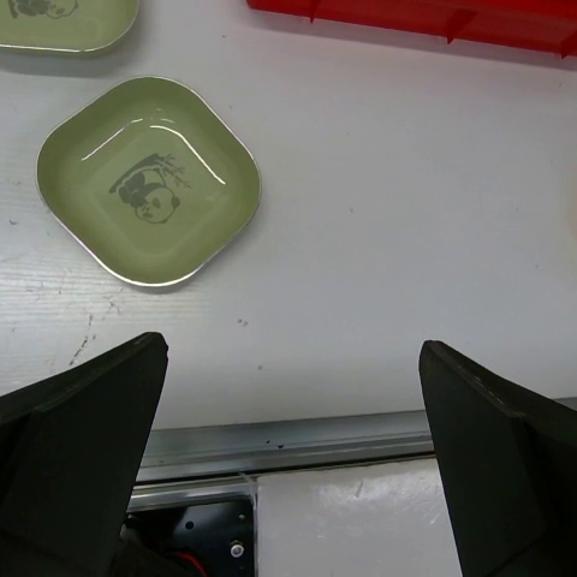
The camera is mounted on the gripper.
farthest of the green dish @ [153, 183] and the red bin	The red bin.
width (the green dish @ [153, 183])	14.2cm.
